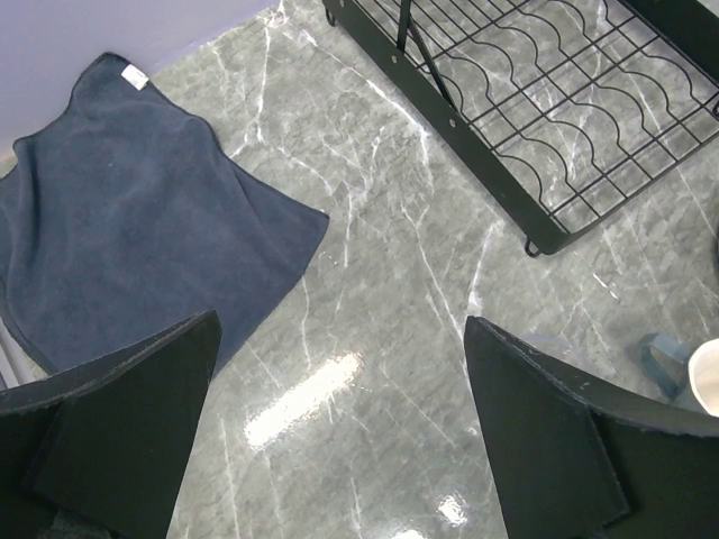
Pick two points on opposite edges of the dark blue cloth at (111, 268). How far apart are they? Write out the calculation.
True size ≈ 28.6 cm
Edge pixels: (38, 362), (215, 137)
Apparent size = √((215 - 38)² + (362 - 137)²) = 286 px
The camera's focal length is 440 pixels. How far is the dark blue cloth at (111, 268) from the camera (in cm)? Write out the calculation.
Depth = focal length × true size / apparent size = 440 × 28.6 / 286 = 44.0 cm
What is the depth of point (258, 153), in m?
0.485
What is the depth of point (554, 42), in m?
0.514
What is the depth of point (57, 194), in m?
0.469
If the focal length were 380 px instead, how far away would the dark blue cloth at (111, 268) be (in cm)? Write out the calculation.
Depth = focal length × true size / apparent size = 380 × 28.6 / 286 = 38.0 cm
